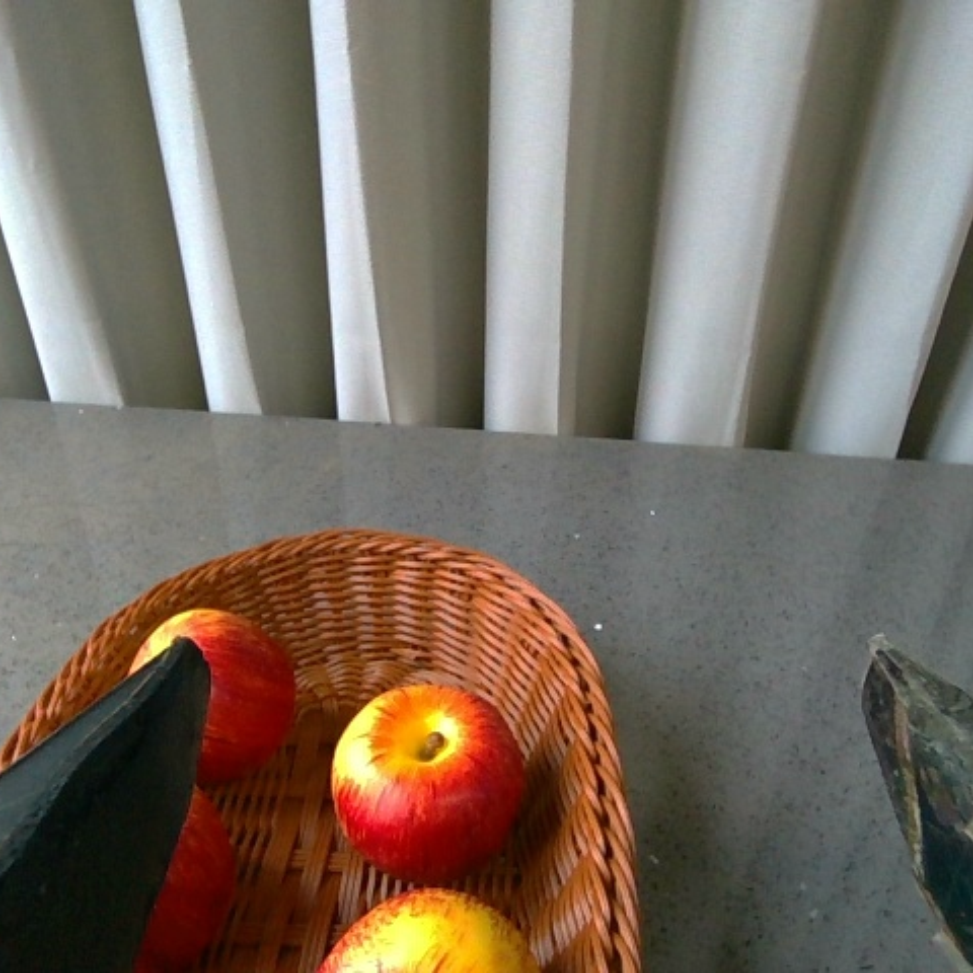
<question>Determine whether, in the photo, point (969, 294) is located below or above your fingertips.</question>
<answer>above</answer>
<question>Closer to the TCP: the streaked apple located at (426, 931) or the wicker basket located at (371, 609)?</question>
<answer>streaked apple</answer>
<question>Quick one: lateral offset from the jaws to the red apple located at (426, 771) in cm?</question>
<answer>left by 1.9</answer>
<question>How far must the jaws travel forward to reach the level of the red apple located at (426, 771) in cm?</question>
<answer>12.4</answer>
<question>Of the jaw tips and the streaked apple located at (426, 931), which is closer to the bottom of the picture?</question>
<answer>the streaked apple located at (426, 931)</answer>
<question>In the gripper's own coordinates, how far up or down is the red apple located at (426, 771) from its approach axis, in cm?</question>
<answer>down by 15.9</answer>
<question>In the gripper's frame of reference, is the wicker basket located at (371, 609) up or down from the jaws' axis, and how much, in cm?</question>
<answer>down by 19.9</answer>
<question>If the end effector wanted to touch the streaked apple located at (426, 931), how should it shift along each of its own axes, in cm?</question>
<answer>left by 1.7, down by 15.1, forward by 5.9</answer>
